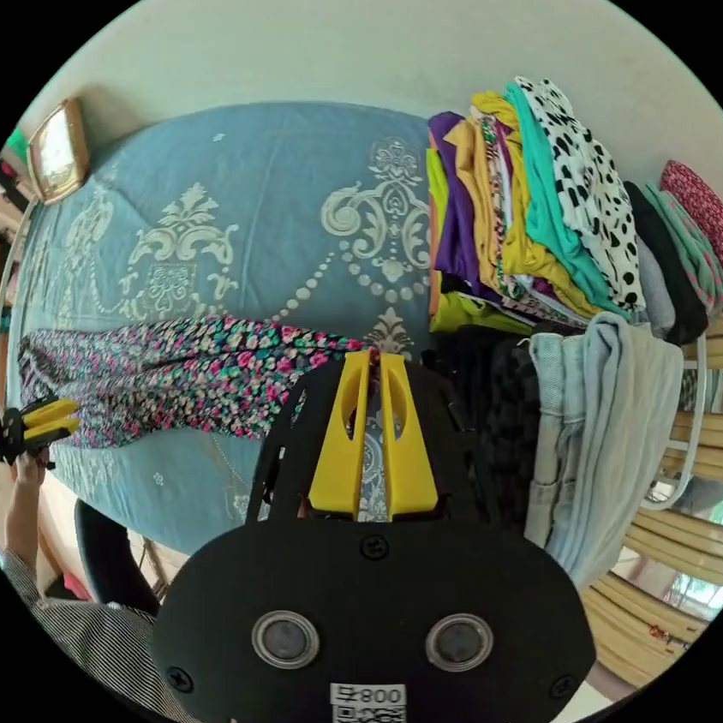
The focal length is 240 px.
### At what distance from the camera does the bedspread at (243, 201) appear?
I'd estimate 39.8 cm.

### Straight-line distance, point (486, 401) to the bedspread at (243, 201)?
They're about 55.7 cm apart.

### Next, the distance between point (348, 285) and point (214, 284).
25.7 cm or so.

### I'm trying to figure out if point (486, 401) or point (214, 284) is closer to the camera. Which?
Point (486, 401) is closer.

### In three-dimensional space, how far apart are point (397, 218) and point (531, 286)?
They're about 30.0 cm apart.

